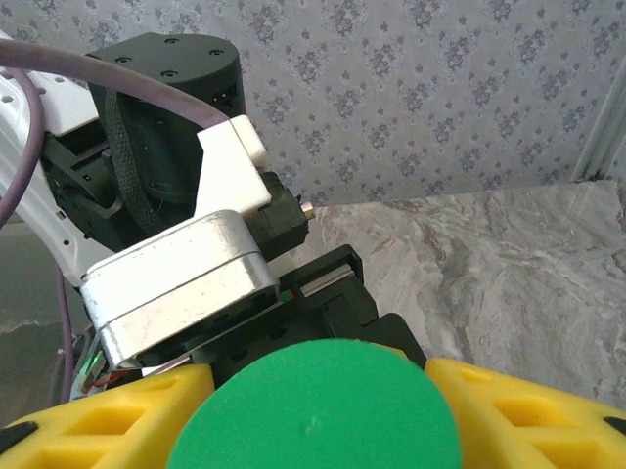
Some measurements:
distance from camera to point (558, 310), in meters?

0.49m

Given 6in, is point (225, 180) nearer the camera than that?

yep

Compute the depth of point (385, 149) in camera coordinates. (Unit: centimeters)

69cm

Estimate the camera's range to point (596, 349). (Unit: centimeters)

44cm

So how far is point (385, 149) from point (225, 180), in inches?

25in

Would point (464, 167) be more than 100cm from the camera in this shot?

nope

